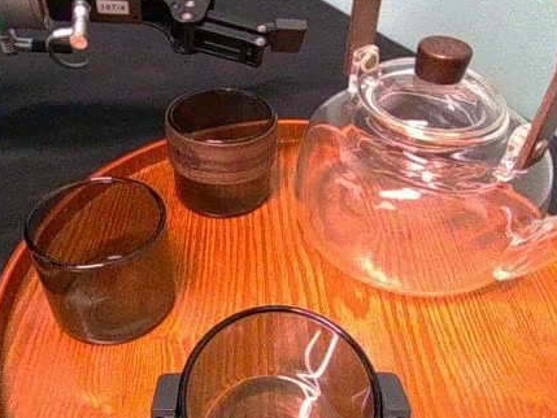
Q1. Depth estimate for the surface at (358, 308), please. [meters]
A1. 0.282 m

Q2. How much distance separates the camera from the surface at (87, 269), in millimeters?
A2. 217 mm

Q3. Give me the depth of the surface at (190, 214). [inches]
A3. 13.4 in

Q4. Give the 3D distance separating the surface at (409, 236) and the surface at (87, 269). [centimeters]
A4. 15.5 cm

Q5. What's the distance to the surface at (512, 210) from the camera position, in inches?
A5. 9.9 in

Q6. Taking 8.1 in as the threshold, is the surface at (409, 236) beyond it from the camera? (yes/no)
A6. Yes

